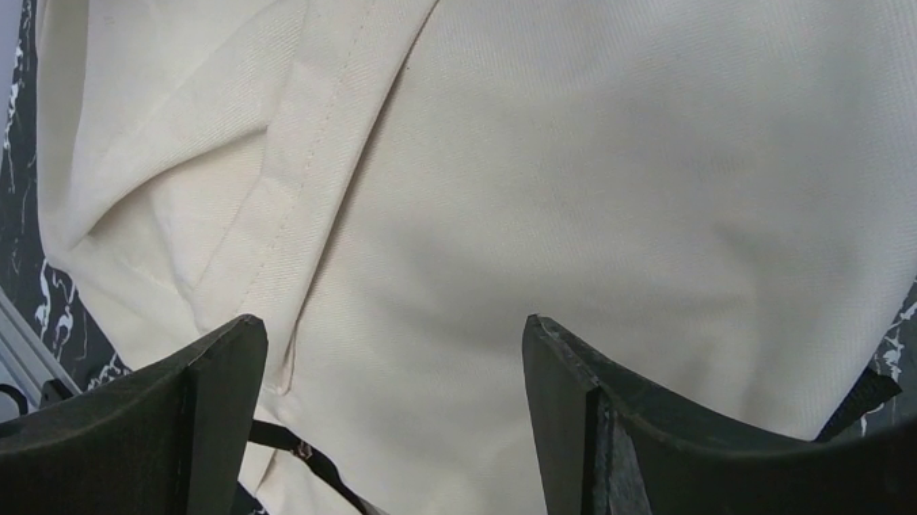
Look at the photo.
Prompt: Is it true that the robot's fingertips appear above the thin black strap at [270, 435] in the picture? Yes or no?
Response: Yes

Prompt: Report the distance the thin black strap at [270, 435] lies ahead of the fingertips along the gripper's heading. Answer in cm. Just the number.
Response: 3.4

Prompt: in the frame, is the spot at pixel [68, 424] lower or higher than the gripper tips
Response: Lower

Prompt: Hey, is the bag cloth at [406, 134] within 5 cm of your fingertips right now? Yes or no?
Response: No

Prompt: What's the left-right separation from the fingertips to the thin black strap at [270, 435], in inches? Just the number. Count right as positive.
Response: -2.5

